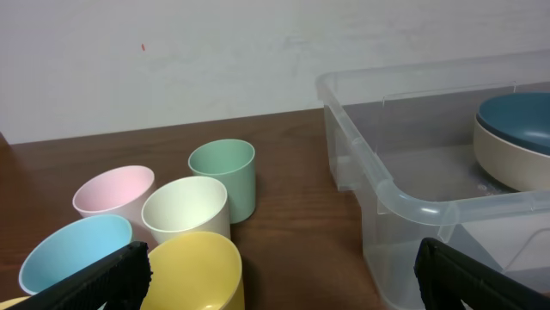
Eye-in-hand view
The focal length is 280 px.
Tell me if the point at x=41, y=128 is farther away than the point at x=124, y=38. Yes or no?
Yes
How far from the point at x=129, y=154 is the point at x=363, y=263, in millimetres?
443
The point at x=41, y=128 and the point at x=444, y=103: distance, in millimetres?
759
